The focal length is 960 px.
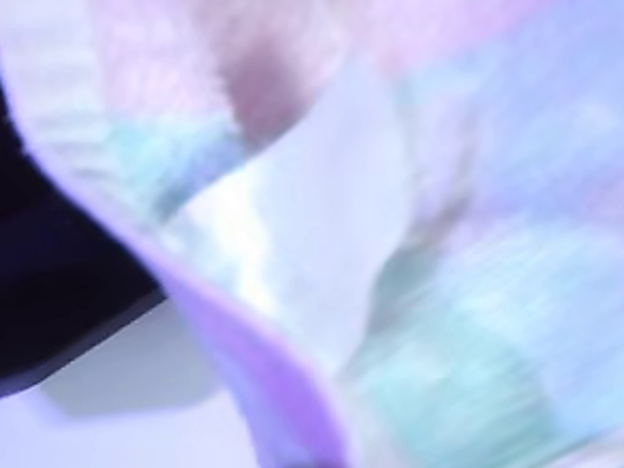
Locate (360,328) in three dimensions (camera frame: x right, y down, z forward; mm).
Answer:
(10, 19, 198)

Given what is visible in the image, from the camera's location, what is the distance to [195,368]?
0.23 metres

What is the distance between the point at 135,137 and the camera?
204mm

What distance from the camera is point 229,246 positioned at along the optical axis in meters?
0.20

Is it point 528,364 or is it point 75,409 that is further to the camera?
point 75,409

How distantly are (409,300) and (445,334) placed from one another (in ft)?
0.03

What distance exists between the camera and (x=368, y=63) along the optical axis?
0.21 metres

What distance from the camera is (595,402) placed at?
0.649 feet

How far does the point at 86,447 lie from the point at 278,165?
0.310 feet

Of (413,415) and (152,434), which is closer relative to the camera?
(413,415)

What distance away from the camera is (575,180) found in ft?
0.68

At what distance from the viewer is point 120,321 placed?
22.6 cm

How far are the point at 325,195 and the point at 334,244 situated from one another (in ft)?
0.04

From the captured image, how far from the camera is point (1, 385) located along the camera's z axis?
0.727ft

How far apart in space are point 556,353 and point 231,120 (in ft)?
0.27

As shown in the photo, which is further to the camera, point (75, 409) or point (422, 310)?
point (75, 409)

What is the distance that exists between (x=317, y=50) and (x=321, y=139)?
0.02m

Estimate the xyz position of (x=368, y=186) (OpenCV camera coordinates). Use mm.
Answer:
(12, -10, 206)

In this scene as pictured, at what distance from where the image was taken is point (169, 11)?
0.21 meters

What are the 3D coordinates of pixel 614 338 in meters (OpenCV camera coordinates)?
(0.063, 0.022, 0.200)

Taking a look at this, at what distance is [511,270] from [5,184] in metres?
0.12
